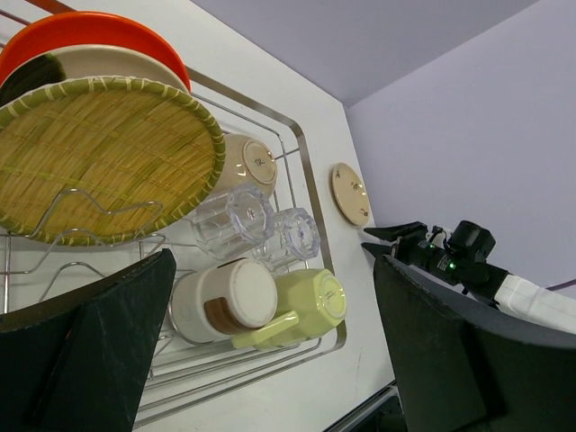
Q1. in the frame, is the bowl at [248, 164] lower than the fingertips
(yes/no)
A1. No.

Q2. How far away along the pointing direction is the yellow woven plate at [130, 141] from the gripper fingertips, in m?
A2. 0.131 metres from the fingertips.

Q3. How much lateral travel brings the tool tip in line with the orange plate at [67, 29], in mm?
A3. Around 152 millimetres to the left.

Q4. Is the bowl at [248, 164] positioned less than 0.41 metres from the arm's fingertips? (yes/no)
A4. yes

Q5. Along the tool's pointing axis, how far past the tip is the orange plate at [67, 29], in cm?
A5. Something like 17.6 centimetres.

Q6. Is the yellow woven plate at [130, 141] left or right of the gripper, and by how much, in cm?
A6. Around 11.4 centimetres to the left.

